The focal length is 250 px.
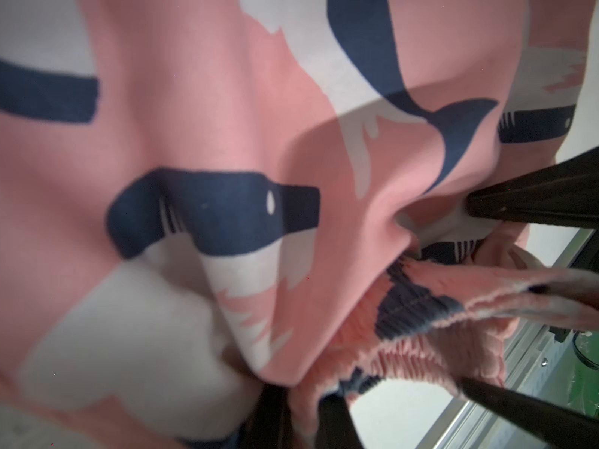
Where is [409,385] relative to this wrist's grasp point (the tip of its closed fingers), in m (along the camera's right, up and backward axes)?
(0.064, -0.044, -0.058)

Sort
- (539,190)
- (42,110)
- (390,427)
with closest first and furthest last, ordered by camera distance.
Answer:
(42,110) < (539,190) < (390,427)

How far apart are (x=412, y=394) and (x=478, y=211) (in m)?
0.115

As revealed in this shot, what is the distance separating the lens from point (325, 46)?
0.221 ft

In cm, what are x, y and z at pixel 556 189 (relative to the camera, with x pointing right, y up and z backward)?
(9.6, 1.2, -9.0)

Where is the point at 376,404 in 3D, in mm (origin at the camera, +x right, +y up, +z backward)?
(44, -95, -142)

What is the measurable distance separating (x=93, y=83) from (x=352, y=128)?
6.3 cm

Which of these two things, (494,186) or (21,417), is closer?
(21,417)

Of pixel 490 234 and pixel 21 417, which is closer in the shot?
pixel 21 417

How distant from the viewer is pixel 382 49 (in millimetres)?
73

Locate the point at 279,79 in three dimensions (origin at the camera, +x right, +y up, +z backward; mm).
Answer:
(-5, 36, -66)

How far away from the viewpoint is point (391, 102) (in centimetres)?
7.8

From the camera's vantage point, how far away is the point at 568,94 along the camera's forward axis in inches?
4.16

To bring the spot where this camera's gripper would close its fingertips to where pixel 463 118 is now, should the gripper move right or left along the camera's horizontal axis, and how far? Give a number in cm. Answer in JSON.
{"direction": "right", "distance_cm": 5.4}

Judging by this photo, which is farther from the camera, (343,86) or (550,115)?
(550,115)

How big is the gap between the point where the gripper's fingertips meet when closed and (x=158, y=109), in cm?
9.0

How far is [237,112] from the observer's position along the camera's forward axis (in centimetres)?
5.8

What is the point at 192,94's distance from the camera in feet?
0.178

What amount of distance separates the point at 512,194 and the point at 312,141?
8.7cm

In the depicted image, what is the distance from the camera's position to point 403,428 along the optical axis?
0.160 metres

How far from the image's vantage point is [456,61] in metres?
0.083

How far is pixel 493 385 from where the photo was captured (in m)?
0.096

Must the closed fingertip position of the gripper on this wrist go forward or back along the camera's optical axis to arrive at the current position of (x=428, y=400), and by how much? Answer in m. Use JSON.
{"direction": "forward", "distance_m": 0.072}

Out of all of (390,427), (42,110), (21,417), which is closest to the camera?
(42,110)

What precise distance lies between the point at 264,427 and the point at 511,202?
4.65 inches

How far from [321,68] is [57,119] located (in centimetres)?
6.1
